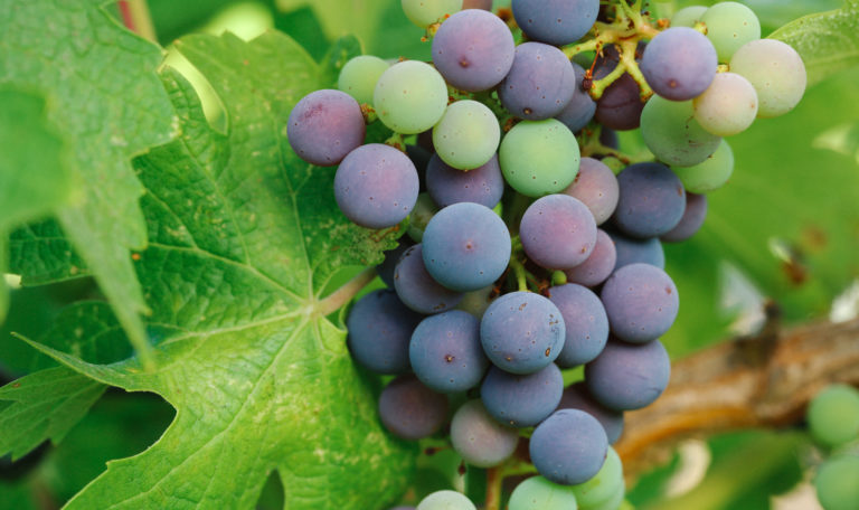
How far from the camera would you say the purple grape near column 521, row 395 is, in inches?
7.6
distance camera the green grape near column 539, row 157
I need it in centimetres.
19.1
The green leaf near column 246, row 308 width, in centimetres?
8.2
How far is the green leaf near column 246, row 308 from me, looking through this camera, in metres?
0.212
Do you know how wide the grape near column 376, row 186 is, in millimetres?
13
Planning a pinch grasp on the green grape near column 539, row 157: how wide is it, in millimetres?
13
